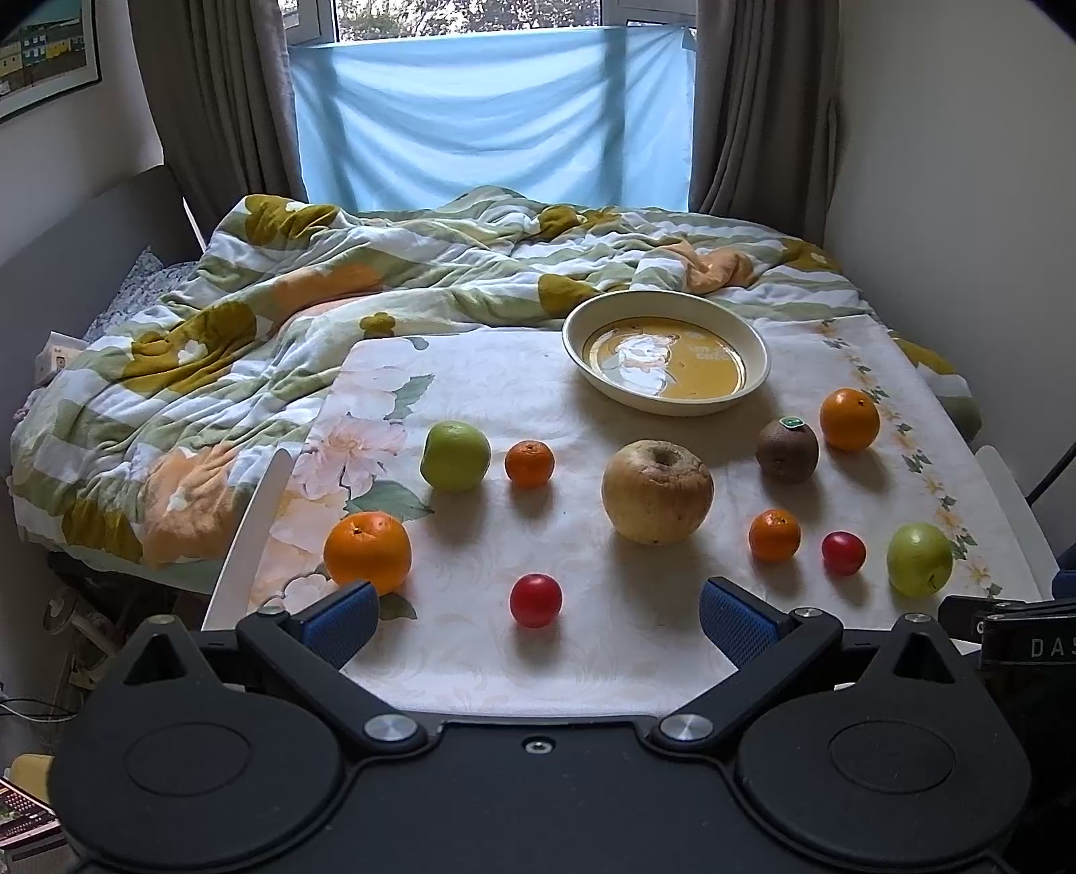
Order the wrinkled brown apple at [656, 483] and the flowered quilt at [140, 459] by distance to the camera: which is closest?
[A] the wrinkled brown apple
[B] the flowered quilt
A

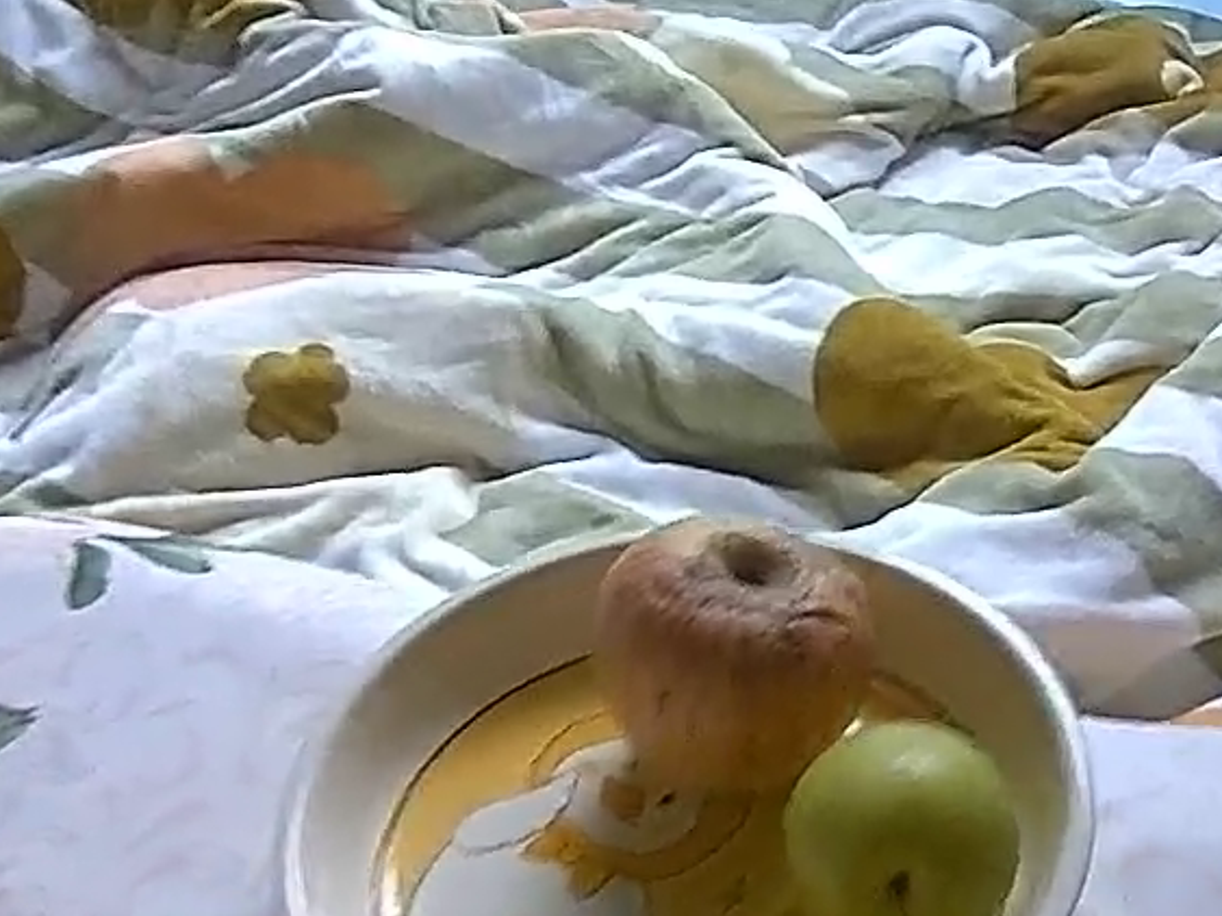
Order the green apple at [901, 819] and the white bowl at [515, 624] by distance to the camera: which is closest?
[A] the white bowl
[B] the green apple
B

